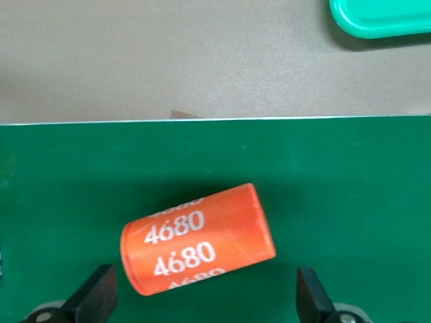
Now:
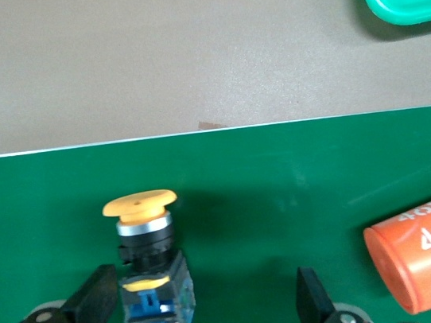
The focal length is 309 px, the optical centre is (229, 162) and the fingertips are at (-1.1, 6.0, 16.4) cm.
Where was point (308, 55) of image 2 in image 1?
[278, 57]
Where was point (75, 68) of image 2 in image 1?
[58, 48]
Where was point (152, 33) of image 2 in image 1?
[133, 21]
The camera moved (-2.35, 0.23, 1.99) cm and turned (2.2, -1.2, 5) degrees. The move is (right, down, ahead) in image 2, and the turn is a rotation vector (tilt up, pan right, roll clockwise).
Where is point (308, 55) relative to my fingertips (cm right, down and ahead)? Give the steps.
In image 1: (278, 57)
Lens distortion: small
With the camera's turn undone = (278, 57) rotated by (-2.2, 1.2, -5) degrees = (275, 66)
Shift in x = 275 − 308 = -33 px
Pixels from centre = 275 − 229 = 46 px
Depth = (focal length × move right − pixels from centre × move ahead) ÷ shift = (309 × (-2.35) − 46 × 1.99) ÷ (-33) = (-726.15 − 91.54) ÷ (-33) = -817.69 ÷ (-33) = 24.8 cm
Right of the camera = (x − centre x) × depth ÷ focal length = (308 − 229) × 24.8 ÷ 309 = 6.3 cm
Down from the camera = (y − centre y) × depth ÷ focal length = (55 − 162) × 24.8 ÷ 309 = -8.6 cm
Offset = (right, down, depth) − fingertips = (6.3, -8.6, 24.8) − (-1.1, 6.0, 16.4) = (7.4, -14.6, 8.4) cm
Would the fingertips close on that exact spot? no
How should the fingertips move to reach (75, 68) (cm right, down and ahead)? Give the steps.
In image 1: (58, 48)
Lens distortion: small
With the camera's turn undone = (58, 48) rotated by (-2.2, 1.2, -5) degrees = (60, 77)
Shift in x = 60 − 75 = -15 px
Pixels from centre = 60 − 229 = -169 px
Depth = (focal length × move right − pixels from centre × move ahead) ÷ shift = (309 × (-2.35) − (-169) × 1.99) ÷ (-15) = (-726.15 − (-336.31)) ÷ (-15) = -389.84 ÷ (-15) = 26.0 cm
Right of the camera ≈ -13.1 cm
Down from the camera ≈ -8.0 cm
Offset = (right, down, depth) − fingertips = (-13.1, -8.0, 26.0) − (-1.1, 6.0, 16.4) = (-12.0, -14.0, 9.6) cm
Would the fingertips close on that exact spot? no
